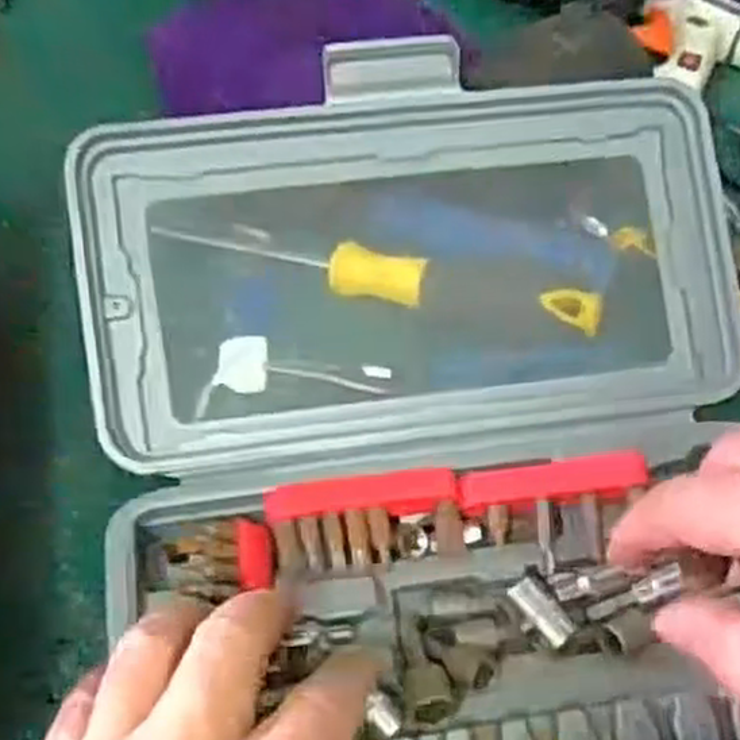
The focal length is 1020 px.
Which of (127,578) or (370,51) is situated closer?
(127,578)

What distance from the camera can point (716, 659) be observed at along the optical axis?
0.810 feet

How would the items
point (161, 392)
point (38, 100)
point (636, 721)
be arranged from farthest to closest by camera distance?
point (38, 100), point (161, 392), point (636, 721)

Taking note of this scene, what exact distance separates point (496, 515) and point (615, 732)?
84mm

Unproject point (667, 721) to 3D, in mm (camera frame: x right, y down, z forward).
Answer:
(94, 111, 305)

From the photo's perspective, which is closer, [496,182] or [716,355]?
[716,355]

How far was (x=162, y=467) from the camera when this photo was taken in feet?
1.18

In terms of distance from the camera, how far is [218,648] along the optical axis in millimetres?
253

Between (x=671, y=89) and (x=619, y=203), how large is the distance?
73mm

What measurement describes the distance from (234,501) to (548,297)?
0.482ft

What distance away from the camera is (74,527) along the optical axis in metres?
0.38

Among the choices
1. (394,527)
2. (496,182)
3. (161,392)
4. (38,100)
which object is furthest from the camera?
(38,100)

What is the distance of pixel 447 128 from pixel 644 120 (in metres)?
0.08

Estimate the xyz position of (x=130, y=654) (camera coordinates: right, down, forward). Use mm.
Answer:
(-61, 73, 260)

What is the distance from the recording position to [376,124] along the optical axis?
0.40m

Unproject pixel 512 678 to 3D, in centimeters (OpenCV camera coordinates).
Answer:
(4.6, 10.1, 32.0)

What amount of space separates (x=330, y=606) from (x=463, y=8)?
370 millimetres

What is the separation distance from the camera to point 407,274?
0.42 metres

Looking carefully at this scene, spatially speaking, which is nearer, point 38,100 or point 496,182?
point 496,182

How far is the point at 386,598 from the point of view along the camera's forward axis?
33.3 centimetres

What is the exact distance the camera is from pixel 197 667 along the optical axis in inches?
9.94

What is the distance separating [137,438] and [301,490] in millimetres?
65

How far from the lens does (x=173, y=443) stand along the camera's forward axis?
37.2 centimetres
